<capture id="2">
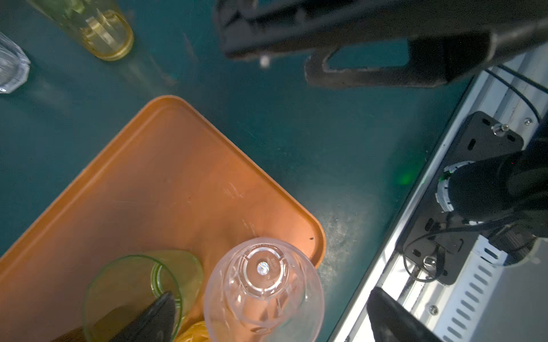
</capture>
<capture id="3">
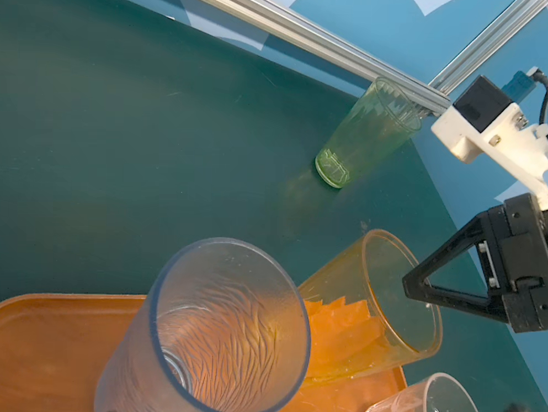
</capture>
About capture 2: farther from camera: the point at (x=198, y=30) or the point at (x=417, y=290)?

the point at (x=198, y=30)

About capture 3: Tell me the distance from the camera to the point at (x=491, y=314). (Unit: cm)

21.2 cm

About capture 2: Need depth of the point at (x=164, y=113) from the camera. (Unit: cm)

23.8 cm

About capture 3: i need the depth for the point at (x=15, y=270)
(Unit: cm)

26.4 cm

